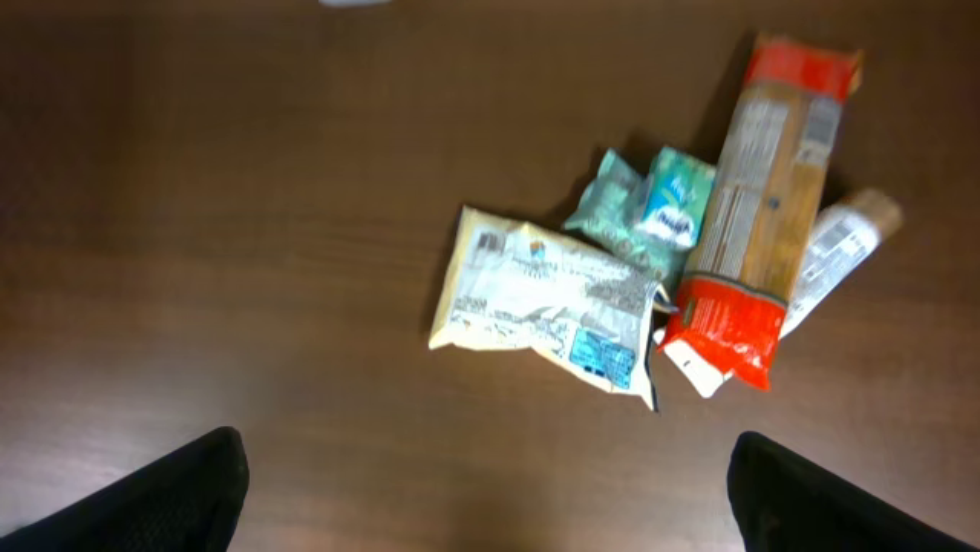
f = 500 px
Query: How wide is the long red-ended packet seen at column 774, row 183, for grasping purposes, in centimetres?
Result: I'd estimate 8.2 cm.
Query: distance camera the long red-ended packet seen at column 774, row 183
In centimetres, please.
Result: The camera is 40.3 cm from the long red-ended packet seen at column 774, row 183.
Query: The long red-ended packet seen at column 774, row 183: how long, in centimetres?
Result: That's around 31.7 cm.
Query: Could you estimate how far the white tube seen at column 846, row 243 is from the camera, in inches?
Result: That's 15.6 in.
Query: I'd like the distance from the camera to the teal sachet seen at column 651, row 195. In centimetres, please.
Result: Around 41.2 cm.
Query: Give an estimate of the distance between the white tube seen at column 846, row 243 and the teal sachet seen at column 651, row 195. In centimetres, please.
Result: About 15.9 cm apart.
